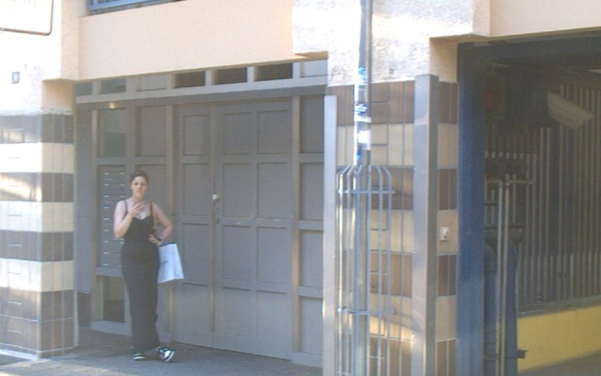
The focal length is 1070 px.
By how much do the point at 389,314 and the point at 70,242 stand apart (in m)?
3.77

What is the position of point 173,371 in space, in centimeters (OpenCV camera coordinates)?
(-102, 140, 852)

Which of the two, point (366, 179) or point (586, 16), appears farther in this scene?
point (366, 179)

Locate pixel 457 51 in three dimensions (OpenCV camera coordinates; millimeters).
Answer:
(965, -802, 6599)

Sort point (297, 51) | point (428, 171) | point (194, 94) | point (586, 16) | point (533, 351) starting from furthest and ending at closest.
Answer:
point (194, 94) → point (533, 351) → point (297, 51) → point (428, 171) → point (586, 16)

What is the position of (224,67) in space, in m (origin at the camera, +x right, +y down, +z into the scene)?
(-0.56, -0.85, 7.87)

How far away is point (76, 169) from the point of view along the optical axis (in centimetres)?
964

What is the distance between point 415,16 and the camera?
6483 millimetres

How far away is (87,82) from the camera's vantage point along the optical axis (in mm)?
9101

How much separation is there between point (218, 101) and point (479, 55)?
352cm

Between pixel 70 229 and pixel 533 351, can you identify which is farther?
pixel 70 229

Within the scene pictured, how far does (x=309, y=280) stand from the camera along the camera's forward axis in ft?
29.5

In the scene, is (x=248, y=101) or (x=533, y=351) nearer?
(x=533, y=351)

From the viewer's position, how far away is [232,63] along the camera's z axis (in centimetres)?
783

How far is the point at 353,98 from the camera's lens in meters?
6.77

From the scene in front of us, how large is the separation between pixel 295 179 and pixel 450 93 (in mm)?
2739

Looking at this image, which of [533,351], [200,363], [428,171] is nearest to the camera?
[428,171]

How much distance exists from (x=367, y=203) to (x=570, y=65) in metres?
2.06

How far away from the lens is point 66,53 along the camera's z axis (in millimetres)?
8933

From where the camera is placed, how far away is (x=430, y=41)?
6.46 meters

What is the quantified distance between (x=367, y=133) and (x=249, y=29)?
1.54 meters

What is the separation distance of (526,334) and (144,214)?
330 cm

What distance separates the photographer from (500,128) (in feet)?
25.4
